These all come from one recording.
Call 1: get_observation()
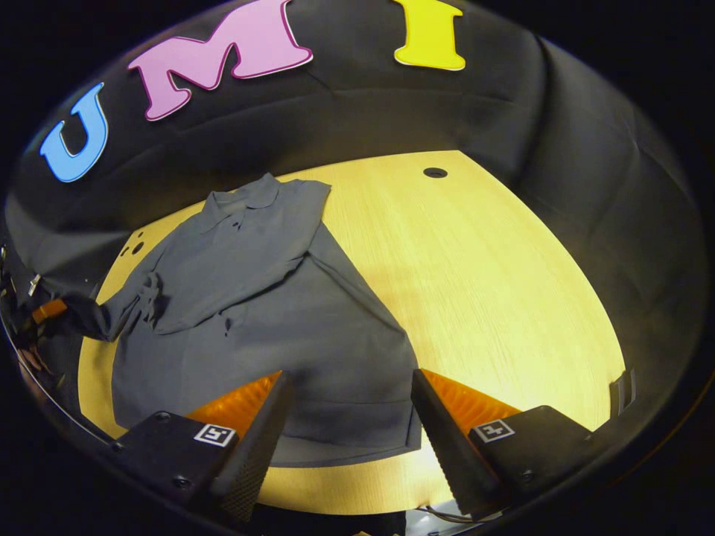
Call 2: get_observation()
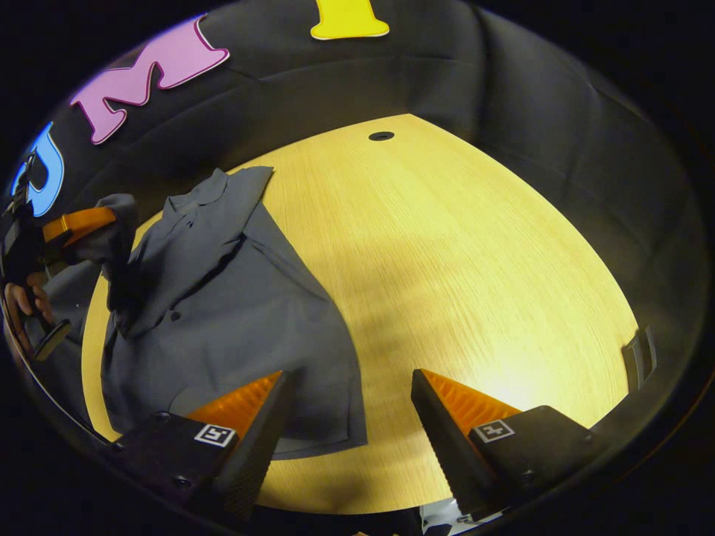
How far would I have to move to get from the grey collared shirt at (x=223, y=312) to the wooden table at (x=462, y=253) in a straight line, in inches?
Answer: 11.1 in.
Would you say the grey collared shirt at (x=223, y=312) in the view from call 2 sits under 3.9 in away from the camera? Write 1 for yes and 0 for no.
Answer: 0
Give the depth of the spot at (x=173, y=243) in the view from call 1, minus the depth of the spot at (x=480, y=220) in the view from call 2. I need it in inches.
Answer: 7.3 in.
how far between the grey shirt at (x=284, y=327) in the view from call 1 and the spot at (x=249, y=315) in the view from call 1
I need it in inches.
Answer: 2.4 in.
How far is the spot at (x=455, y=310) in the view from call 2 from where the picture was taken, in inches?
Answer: 8.0 in.
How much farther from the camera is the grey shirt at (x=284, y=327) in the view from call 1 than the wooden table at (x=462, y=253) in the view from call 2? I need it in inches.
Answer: 1.6 in.
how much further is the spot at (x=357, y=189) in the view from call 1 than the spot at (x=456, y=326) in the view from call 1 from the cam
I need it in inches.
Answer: 8.7 in.
